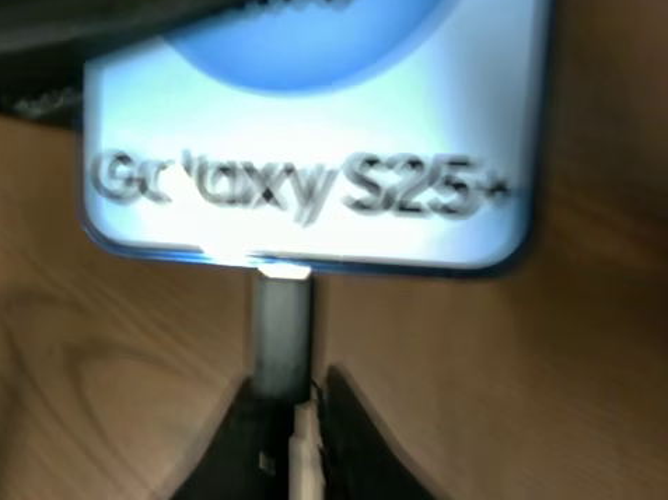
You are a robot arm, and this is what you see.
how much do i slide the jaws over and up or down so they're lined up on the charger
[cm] right 0.0 cm, then up 2.5 cm
